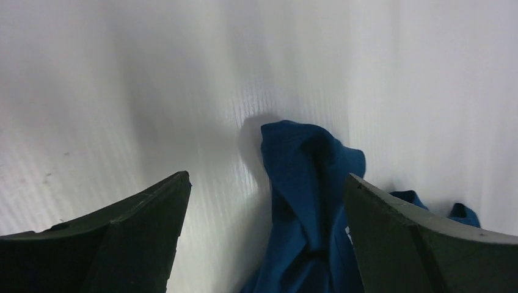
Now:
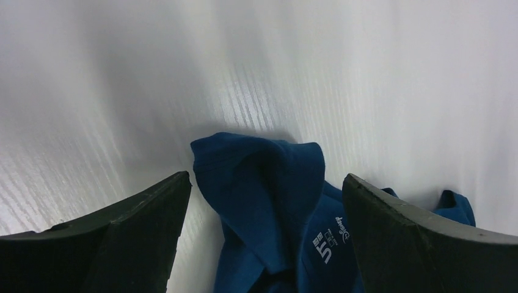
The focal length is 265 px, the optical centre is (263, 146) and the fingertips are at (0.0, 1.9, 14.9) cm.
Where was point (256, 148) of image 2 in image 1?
[314, 134]
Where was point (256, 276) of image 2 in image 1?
[298, 251]
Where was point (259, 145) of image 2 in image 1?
[317, 132]
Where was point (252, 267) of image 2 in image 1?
[298, 241]
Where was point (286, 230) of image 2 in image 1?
[325, 211]
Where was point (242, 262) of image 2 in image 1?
[293, 234]
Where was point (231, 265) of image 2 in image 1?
[283, 236]
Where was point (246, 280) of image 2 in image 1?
[292, 252]
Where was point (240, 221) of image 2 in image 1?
[294, 195]
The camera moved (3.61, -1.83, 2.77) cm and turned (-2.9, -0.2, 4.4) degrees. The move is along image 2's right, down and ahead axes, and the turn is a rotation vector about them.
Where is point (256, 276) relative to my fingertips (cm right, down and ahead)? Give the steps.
Match in image 1: (298, 251)
Lens distortion: small
With the camera's turn undone = (298, 251) rotated by (2.9, 0.2, -4.4) degrees = (306, 233)
Parallax in x = 306 - 256 = 50 px
Pixels from centre = 306 - 263 = 43 px
Depth = (focal length * move right - pixels from centre * move ahead) / parallax = (265 * 3.61 - 43 * 2.77) / 50 = (956.65 - 119.11) / 50 = 837.54 / 50 = 16.8 cm
Right of the camera = (x - centre x) * depth / focal length = (256 - 263) * 16.8 / 265 = -0.4 cm
Down from the camera = (y - centre y) * depth / focal length = (276 - 146) * 16.8 / 265 = 8.2 cm
Offset = (right, down, depth) - fingertips = (-0.4, 8.2, 16.8) - (0.0, 1.9, 14.9) = (-0.4, 6.3, 1.9) cm
Between the fingers? no
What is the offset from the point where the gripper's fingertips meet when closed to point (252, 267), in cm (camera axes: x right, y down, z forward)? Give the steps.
Match in image 1: (298, 241)
Lens distortion: small
With the camera's turn undone = (298, 241) rotated by (2.9, 0.2, -4.4) degrees = (305, 223)
Parallax in x = 305 - 252 = 53 px
Pixels from centre = 305 - 263 = 42 px
Depth = (focal length * move right - pixels from centre * move ahead) / parallax = (265 * 3.61 - 42 * 2.77) / 53 = (956.65 - 116.34) / 53 = 840.31 / 53 = 15.9 cm
Right of the camera = (x - centre x) * depth / focal length = (252 - 263) * 15.9 / 265 = -0.7 cm
Down from the camera = (y - centre y) * depth / focal length = (267 - 146) * 15.9 / 265 = 7.3 cm
Offset = (right, down, depth) - fingertips = (-0.7, 7.3, 15.9) - (0.0, 1.9, 14.9) = (-0.7, 5.4, 1.0) cm
Between the fingers? no
